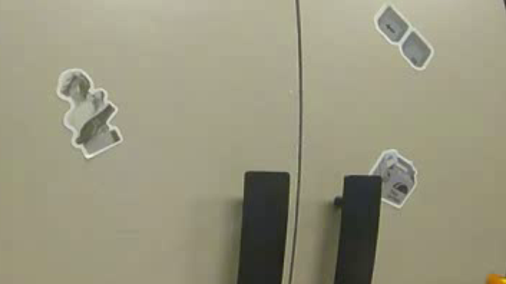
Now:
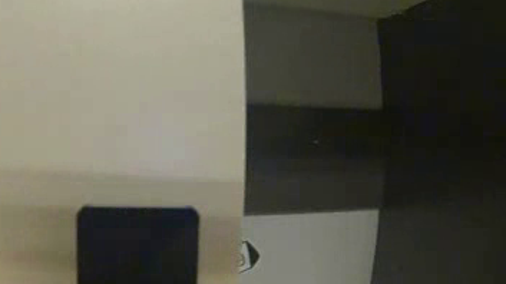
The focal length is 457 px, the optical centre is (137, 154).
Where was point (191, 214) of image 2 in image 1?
[290, 176]
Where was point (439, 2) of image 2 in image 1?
hidden
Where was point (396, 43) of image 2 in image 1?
hidden
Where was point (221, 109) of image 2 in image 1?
[292, 135]
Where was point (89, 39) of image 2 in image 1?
[238, 101]
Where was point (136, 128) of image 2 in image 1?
[257, 142]
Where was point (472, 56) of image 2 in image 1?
hidden
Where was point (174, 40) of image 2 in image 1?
[273, 103]
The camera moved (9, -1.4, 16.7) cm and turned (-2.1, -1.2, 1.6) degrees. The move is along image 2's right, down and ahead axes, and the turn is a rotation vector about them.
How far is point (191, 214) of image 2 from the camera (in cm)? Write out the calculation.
Same point in image 1: (290, 176)
Lens distortion: too large to triangulate
Depth by eye: about 11.0 cm
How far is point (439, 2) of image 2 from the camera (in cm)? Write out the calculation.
Same point in image 1: hidden, so can't triangulate
Depth by eye: about 32.8 cm
